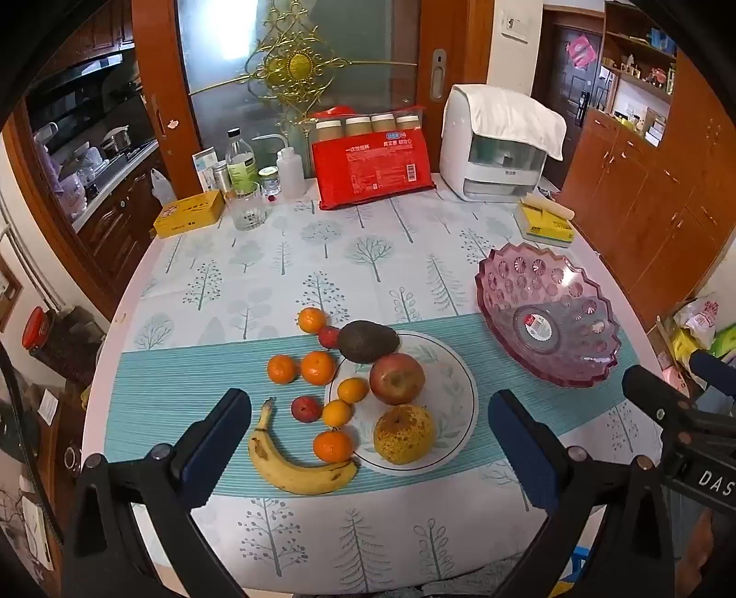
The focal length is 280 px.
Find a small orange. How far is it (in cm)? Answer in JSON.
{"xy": [282, 368], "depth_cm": 34.8}
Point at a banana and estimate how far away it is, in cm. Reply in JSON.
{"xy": [287, 476], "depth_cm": 26.8}
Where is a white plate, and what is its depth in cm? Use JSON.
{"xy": [448, 393], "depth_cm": 36.0}
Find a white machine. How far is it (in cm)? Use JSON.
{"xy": [499, 135], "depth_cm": 47.0}
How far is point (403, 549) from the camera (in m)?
0.238
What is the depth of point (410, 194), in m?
0.662
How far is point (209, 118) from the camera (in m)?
0.544
